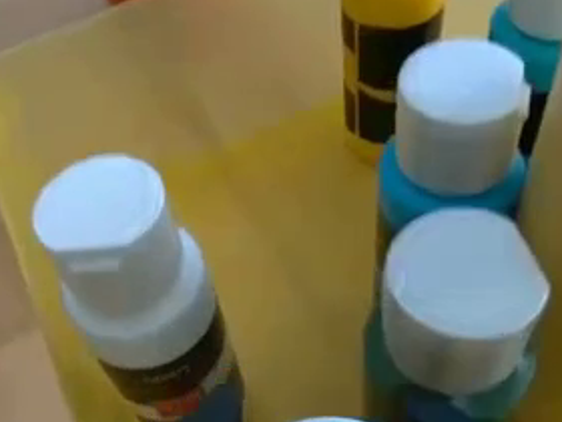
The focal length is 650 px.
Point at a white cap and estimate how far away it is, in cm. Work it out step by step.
Location: (462, 282)
Edge pixels: (465, 209), (465, 394)
Apparent size = 394 - 209 = 185 px
Actual size ≈ 3.3 cm
Distance from the camera = focal length * actual size / apparent size = 650 * 3.3 / 185 = 11.6 cm
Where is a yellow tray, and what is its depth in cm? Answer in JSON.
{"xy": [191, 83], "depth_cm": 25.3}
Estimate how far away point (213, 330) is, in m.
0.16
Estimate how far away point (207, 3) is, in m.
0.23
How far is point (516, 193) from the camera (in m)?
0.14
